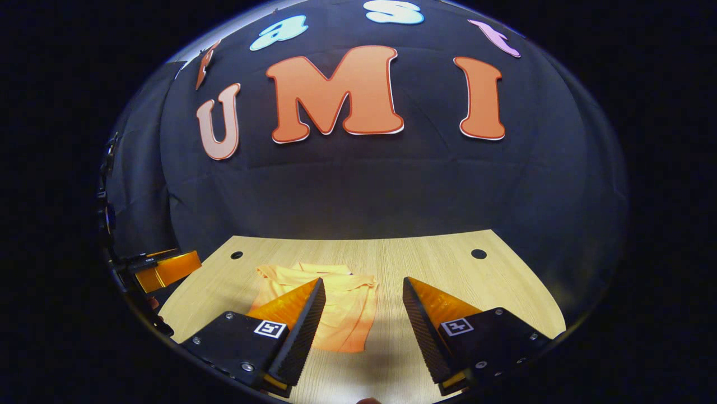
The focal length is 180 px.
Seen from the camera, the spot at x=382, y=319 lies at a depth of 28.7 cm.
Seen from the camera, the spot at x=241, y=166 lies at a depth of 47.7 cm.
Seen from the camera, the spot at x=265, y=108 lies at a depth of 38.1 cm.
Seen from the camera, the spot at x=457, y=198 lies at a depth of 47.8 cm.
Seen from the camera, the spot at x=371, y=128 lies at a depth of 40.0 cm.
Seen from the camera, the spot at x=477, y=203 lies at a depth of 48.0 cm.
The spot at x=212, y=164 sits 47.6 cm from the camera.
As the crow flies, the spot at x=371, y=128 to the spot at x=212, y=164 is 57.7 cm.
